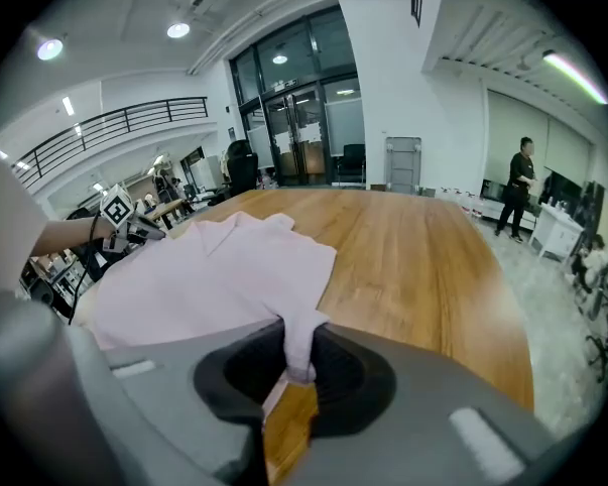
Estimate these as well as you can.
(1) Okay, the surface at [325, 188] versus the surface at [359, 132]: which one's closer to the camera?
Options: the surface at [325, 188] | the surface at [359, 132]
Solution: the surface at [359, 132]
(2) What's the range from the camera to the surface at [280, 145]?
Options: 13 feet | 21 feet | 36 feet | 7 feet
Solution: 13 feet
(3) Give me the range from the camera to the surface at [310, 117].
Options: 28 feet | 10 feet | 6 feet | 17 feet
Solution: 10 feet
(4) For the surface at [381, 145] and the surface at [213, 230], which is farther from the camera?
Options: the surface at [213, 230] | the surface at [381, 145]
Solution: the surface at [381, 145]
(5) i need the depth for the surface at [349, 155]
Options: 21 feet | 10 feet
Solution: 10 feet
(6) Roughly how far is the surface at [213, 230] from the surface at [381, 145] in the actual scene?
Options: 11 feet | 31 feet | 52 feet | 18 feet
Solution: 11 feet
